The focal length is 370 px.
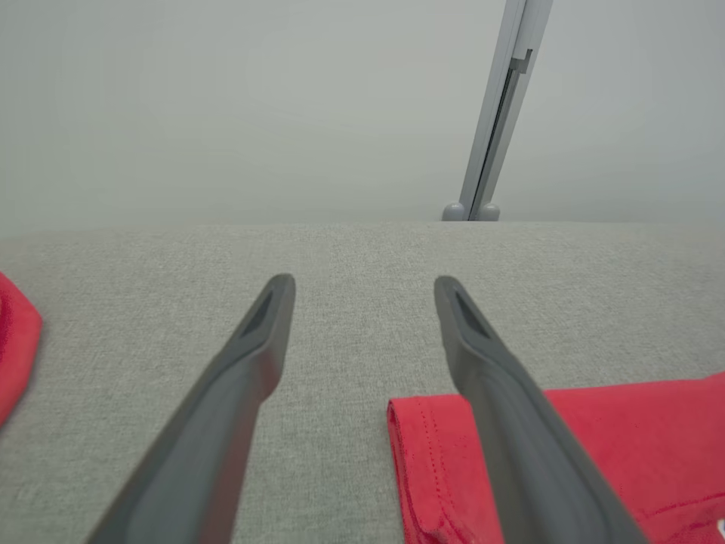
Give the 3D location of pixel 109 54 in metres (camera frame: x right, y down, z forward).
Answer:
(-0.345, -0.296, 0.490)

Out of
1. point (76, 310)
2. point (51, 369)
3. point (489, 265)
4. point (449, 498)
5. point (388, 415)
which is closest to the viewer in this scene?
point (449, 498)

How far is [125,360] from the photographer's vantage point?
0.216m

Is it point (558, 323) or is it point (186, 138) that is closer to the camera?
point (558, 323)

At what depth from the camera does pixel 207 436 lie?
0.064 m

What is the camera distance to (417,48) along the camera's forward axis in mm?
516

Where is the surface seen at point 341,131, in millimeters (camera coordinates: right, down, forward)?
(-33, -224, 581)

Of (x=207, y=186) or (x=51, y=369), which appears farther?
(x=207, y=186)

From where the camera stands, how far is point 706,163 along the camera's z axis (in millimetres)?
663

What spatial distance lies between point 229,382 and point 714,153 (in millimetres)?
940

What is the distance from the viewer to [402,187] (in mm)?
652

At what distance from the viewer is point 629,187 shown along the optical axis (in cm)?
68.4

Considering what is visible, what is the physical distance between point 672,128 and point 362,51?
0.568m

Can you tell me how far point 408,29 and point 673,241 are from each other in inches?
16.83

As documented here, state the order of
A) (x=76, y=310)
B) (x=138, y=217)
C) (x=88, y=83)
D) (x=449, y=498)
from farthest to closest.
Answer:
(x=138, y=217)
(x=88, y=83)
(x=76, y=310)
(x=449, y=498)

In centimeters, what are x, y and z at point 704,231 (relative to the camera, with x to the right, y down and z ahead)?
(39.4, -4.6, 39.7)

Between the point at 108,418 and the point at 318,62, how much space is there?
1.649 ft

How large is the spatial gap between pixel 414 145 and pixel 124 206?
0.502 metres

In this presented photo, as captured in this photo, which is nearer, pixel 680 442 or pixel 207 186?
pixel 680 442

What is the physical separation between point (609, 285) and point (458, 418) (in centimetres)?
20.2

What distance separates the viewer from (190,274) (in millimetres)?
285

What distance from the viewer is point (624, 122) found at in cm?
60.4

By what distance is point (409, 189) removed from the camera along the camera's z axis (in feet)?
2.150
